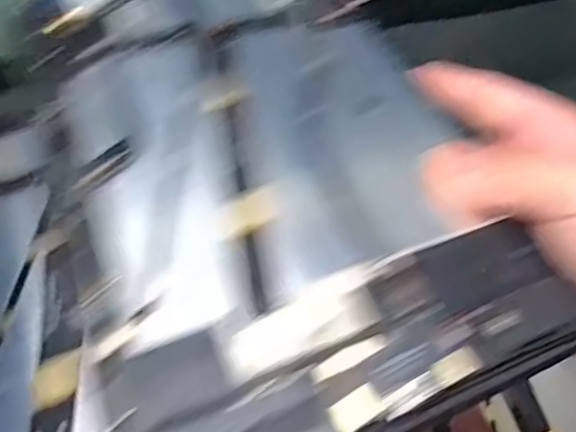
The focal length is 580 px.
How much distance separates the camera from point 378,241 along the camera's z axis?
19.2cm

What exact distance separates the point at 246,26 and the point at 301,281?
143mm

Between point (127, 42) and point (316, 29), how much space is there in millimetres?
84

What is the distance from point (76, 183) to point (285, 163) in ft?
0.23

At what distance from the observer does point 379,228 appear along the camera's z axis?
19.6 centimetres

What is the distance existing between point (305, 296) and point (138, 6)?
0.551 feet

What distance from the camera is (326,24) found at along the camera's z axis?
0.27m

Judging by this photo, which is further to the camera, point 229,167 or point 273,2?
point 273,2

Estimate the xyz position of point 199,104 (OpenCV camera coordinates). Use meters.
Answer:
(-0.033, -0.044, 0.231)

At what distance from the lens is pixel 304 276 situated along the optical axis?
0.18 metres

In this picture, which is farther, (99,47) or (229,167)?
(99,47)

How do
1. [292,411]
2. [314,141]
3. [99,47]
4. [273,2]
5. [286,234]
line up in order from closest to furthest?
[292,411] → [286,234] → [314,141] → [99,47] → [273,2]

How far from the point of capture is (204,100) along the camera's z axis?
0.23m

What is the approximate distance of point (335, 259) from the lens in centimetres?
18.8

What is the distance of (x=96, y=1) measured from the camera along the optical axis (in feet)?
0.90

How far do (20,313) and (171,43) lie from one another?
4.89 inches

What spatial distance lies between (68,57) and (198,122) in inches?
2.79

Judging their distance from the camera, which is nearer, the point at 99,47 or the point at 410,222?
the point at 410,222

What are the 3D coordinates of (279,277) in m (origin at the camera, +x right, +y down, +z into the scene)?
(-0.002, 0.019, 0.184)

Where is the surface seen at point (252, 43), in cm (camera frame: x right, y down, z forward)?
(-1.5, -7.8, 26.0)

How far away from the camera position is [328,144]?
221 millimetres

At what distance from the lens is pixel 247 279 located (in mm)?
184

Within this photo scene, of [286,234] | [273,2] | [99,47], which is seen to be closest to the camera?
[286,234]
